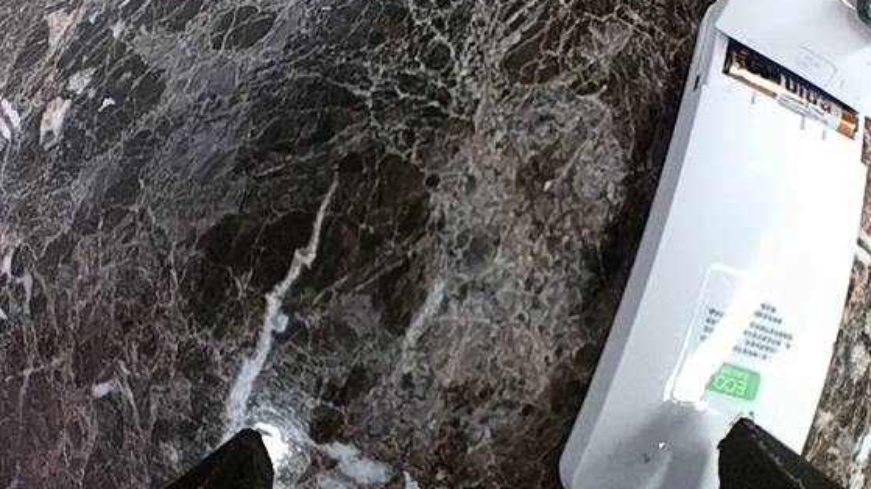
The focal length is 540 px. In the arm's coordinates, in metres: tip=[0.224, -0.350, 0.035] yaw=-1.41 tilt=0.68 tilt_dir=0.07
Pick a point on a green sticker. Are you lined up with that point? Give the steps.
Green sticker: at (733, 380)
Going straight down, the gripper lands at: (490, 437)
Error right in the picture ≈ 0.053 m
Error up in the picture ≈ 0.013 m
Picture right, in the arm's axes = (cos(yaw), sin(yaw)) = (cos(-1.41), sin(-1.41)) = (0.160, -0.987)
Picture up, in the arm's axes = (-sin(yaw), cos(yaw)) = (0.987, 0.160)
Move = error right × picture right + error up × picture up = 0.053 × (0.160, -0.987) + 0.013 × (0.987, 0.160) = (0.021, -0.050) m
New position = tip + move = (0.224, -0.350) + (0.021, -0.050) = (0.245, -0.400) m
Distance to move = √(0.021² + (-0.050)²) = 0.054 m
Lined up (within 0.02 m)? 0.054 ≥ 0.02, so no
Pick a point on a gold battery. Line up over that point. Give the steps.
Gold battery: at (742, 67)
Going straight down, the gripper lands at: (490, 437)
Error right in the picture ≈ 0.065 m
Error up in the picture ≈ 0.088 m
Picture right, in the arm's axes = (cos(yaw), sin(yaw)) = (cos(-1.41), sin(-1.41)) = (0.160, -0.987)
Picture up, in the arm's axes = (-sin(yaw), cos(yaw)) = (0.987, 0.160)
Move = error right × picture right + error up × picture up = 0.065 × (0.160, -0.987) + 0.088 × (0.987, 0.160) = (0.097, -0.050) m
New position = tip + move = (0.224, -0.350) + (0.097, -0.050) = (0.321, -0.400) m
Distance to move = √(0.097² + (-0.050)²) = 0.109 m
Lined up to begin with (within 0.02 m)? 0.109 ≥ 0.02, so no
